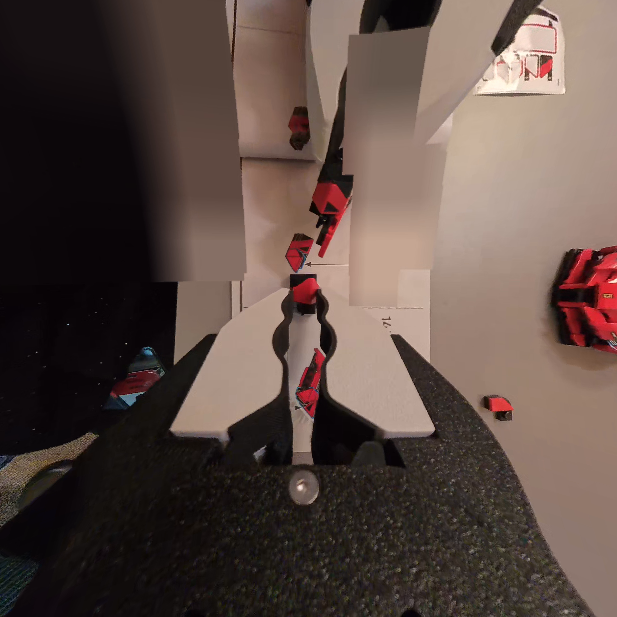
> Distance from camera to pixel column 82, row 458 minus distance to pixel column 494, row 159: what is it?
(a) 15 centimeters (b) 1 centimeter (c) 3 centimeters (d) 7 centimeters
a
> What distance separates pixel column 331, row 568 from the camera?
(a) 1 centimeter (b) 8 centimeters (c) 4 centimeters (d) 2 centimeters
c
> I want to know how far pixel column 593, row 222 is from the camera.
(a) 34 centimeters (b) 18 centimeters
b
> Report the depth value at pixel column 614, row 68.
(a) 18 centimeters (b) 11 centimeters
a
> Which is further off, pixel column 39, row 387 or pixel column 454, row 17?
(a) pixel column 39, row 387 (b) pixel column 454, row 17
a
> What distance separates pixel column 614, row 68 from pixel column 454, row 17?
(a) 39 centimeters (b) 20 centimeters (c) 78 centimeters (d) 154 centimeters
b
